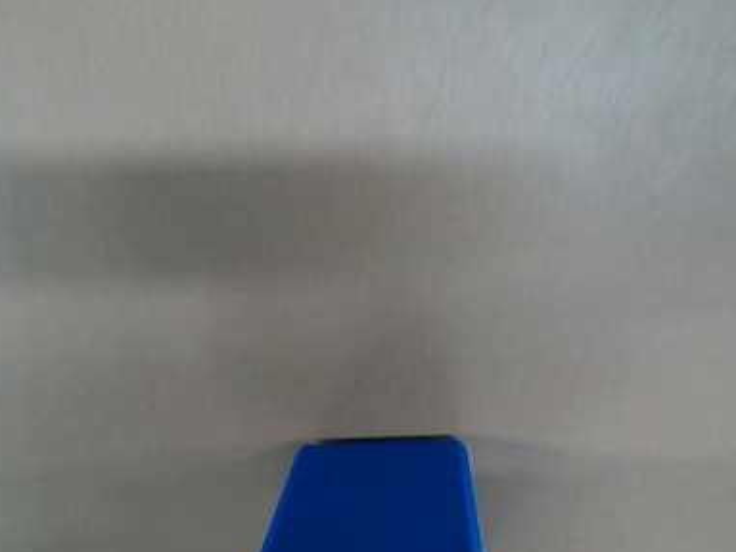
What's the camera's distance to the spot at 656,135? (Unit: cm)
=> I'd say 17.5 centimeters.
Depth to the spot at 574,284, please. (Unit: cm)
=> Approximately 18.2 centimeters.
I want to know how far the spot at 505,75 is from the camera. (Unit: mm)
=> Estimated at 176 millimeters.
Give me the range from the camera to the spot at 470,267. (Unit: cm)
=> About 18.3 centimeters from the camera.
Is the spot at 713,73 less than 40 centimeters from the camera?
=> yes
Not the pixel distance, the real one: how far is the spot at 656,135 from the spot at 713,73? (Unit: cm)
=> Roughly 1.9 centimeters.
